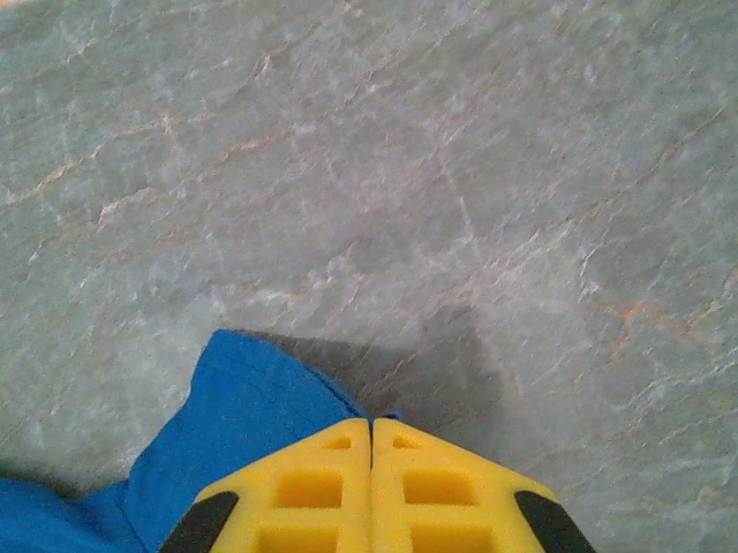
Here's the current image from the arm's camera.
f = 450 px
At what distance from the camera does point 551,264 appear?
8.5 in.

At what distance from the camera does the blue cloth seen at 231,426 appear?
8.7 in.

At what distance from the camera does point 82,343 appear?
9.9 in.

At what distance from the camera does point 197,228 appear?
9.8 in.

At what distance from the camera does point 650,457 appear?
7.8 in.

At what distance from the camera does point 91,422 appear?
9.6 in.

